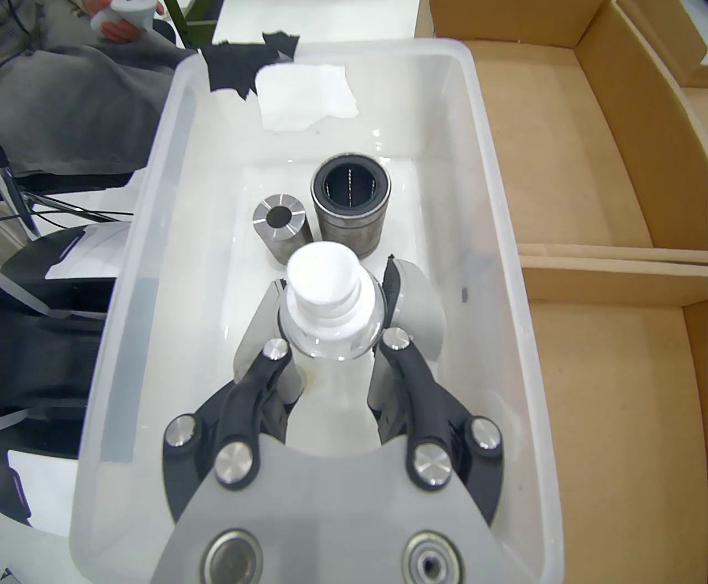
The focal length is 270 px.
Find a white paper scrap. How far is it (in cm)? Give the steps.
Pixel: (307, 97)
Edge pixels: (258, 102), (349, 86)
Span in the image = √((349 − 258)² + (102 − 86)²) = 92 px
Actual span ≈ 7.1 cm
Depth = focal length × actual span ÷ span in the image = 270 × 7.1 ÷ 92 = 20.8 cm
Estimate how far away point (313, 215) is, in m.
0.242
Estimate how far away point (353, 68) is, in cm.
17.7
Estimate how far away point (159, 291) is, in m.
0.149
